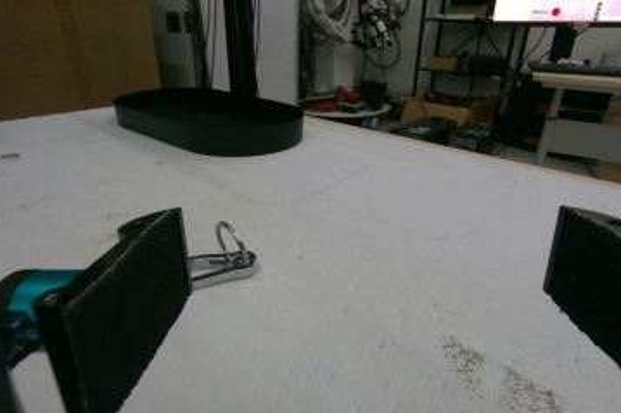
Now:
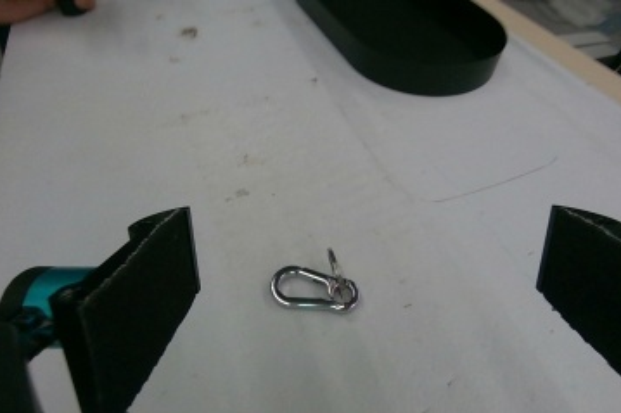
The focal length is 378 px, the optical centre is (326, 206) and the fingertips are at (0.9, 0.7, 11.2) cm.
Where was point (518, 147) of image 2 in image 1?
[339, 166]
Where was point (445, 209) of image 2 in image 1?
[303, 204]
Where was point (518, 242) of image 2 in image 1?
[364, 206]
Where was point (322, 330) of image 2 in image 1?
[233, 293]
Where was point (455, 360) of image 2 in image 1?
[353, 273]
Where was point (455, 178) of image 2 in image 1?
[303, 188]
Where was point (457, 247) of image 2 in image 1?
[322, 219]
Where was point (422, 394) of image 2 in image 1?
[339, 299]
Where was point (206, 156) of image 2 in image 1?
[62, 223]
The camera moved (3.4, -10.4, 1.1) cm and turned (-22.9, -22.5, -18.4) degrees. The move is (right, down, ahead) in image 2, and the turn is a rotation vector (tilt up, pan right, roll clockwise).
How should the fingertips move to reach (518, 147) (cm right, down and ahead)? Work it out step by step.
Same point in image 1: (339, 166)
Lens distortion: small
Without the rotation = (339, 166) rotated by (22.9, 22.5, 18.4) degrees = (556, 19)
Parallax in y = 19 - 147 = -128 px
Pixels from centre = 19 - 206 = -187 px
Depth = (focal length * move down - pixels from centre * move ahead) / parallax = (378 * (-10.4) - (-187) * 1.1) / (-128) = (-3931.2 - (-205.7)) / (-128) = -3725.5 / (-128) = 29.1 cm
Right of the camera = (x - centre x) * depth / focal length = (518 - 326) * 29.1 / 378 = 14.8 cm
Down from the camera = (y - centre y) * depth / focal length = (147 - 206) * 29.1 / 378 = -4.5 cm
From the fingertips = (right, down, depth) - fingertips = (14.8, -4.5, 29.1) - (0.9, 0.7, 11.2) = (13.9, -5.2, 17.9) cm
Between the fingers? no
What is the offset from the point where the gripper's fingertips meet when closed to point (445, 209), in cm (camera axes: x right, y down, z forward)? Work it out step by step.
Same point in image 1: (303, 204)
Lens distortion: small
Without the rotation = (303, 204) rotated by (22.9, 22.5, 18.4) degrees = (490, 58)
Parallax in y = 58 - 209 = -151 px
Pixels from centre = 58 - 206 = -148 px
Depth = (focal length * move down - pixels from centre * move ahead) / parallax = (378 * (-10.4) - (-148) * 1.1) / (-151) = (-3931.2 - (-162.8)) / (-151) = -3768.4 / (-151) = 25.0 cm
Right of the camera = (x - centre x) * depth / focal length = (445 - 326) * 25.0 / 378 = 7.9 cm
Down from the camera = (y - centre y) * depth / focal length = (209 - 206) * 25.0 / 378 = 0.2 cm
From the fingertips = (right, down, depth) - fingertips = (7.9, 0.2, 25.0) - (0.9, 0.7, 11.2) = (7.0, -0.5, 13.8) cm
Between the fingers? no
